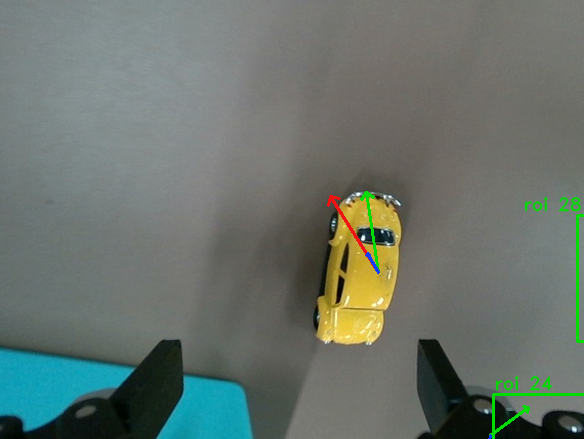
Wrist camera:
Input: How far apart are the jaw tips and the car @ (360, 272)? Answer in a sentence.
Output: I'd put it at 9 cm.
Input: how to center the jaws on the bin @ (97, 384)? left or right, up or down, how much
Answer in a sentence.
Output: I'd say 13 cm to the left and 6 cm down.
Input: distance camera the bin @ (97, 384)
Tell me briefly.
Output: Close to 24 cm.
